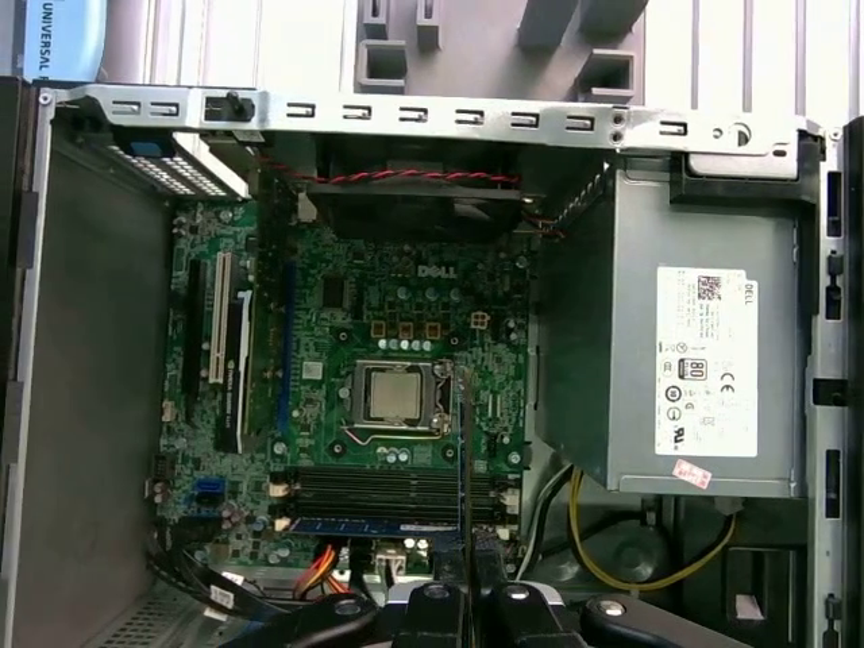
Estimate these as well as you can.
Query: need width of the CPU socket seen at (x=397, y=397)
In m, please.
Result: My estimate is 0.066 m.
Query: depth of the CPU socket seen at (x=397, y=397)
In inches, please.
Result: Roughly 13.9 in from the viewpoint.
